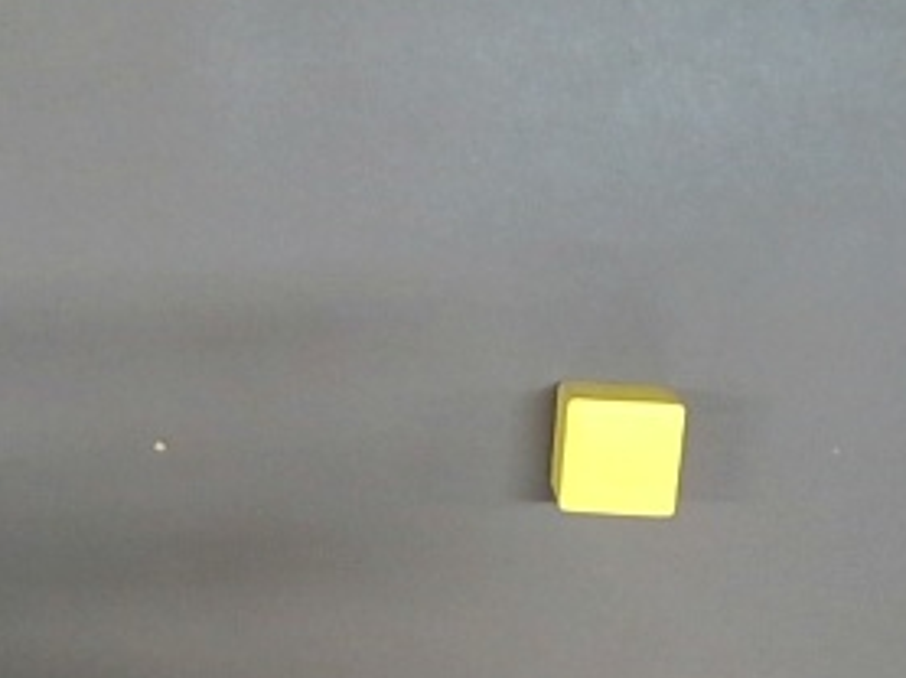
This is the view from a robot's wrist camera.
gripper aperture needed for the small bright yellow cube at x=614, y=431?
approximately 5.2 cm
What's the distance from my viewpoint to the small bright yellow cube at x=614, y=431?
approximately 53.4 cm
